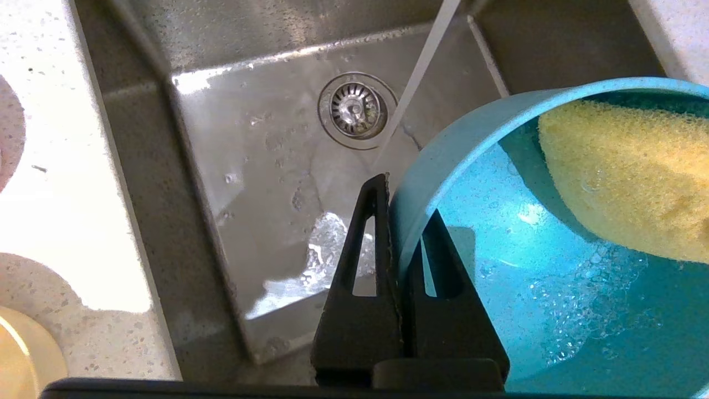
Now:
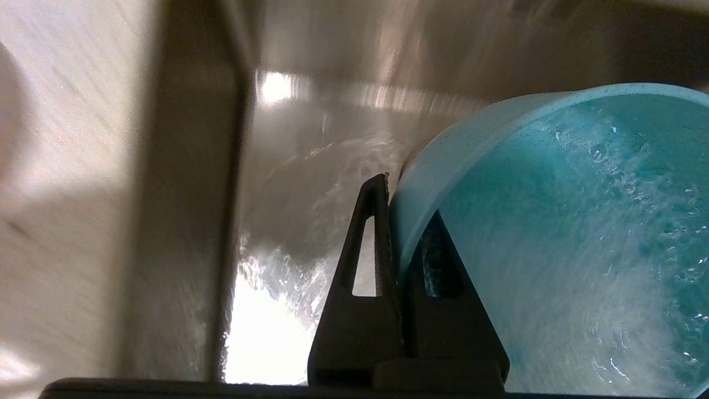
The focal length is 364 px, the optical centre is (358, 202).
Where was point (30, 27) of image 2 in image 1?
out of view
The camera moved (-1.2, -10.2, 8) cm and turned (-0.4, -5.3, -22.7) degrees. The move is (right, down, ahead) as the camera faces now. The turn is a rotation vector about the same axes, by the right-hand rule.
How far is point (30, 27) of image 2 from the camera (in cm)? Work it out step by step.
In image 1: out of view, so can't triangulate
Depth by eye ≈ 16.1 cm
